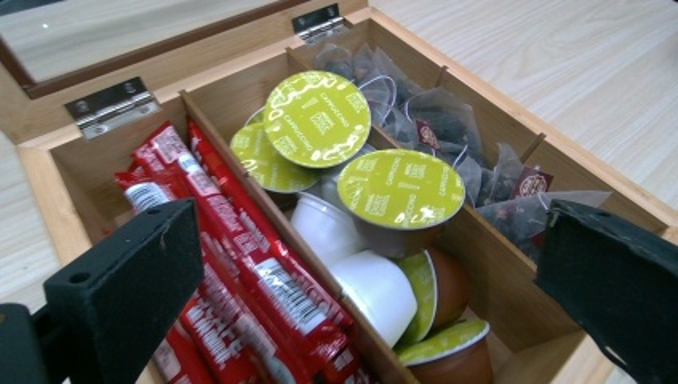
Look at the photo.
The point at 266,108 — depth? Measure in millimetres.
Around 175 mm
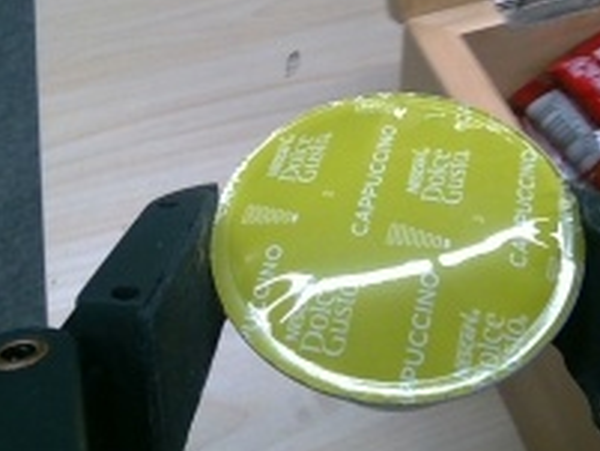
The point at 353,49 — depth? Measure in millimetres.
Around 291 mm
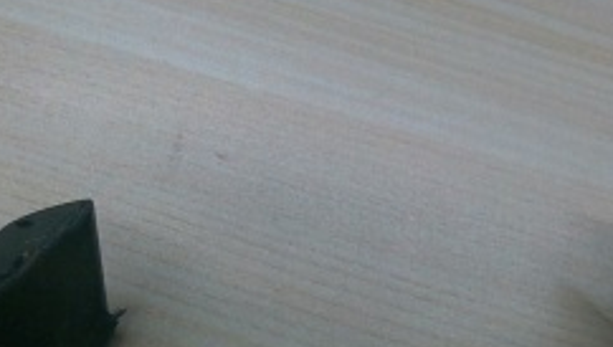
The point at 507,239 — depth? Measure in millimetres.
Around 123 mm
